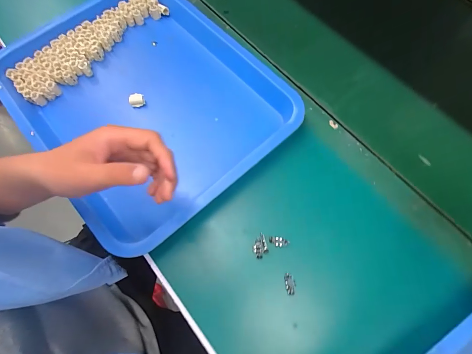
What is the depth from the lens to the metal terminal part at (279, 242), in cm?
37.9
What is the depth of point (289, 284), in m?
0.35
